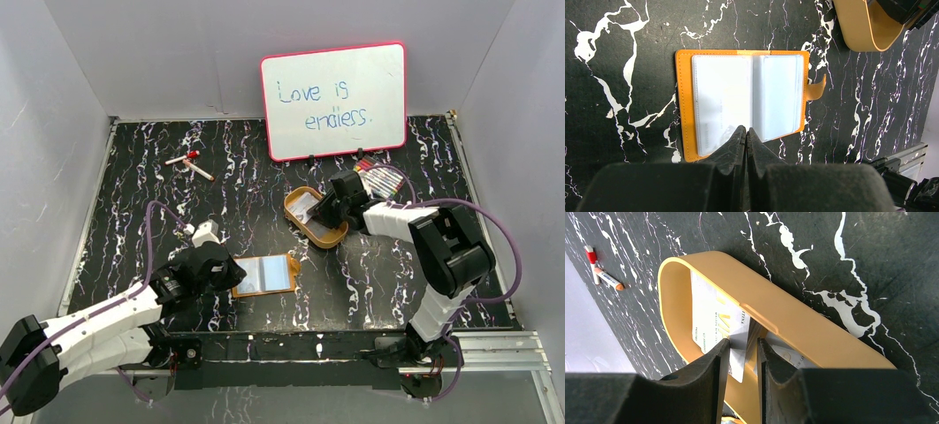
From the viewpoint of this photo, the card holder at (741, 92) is 7.6 inches away.
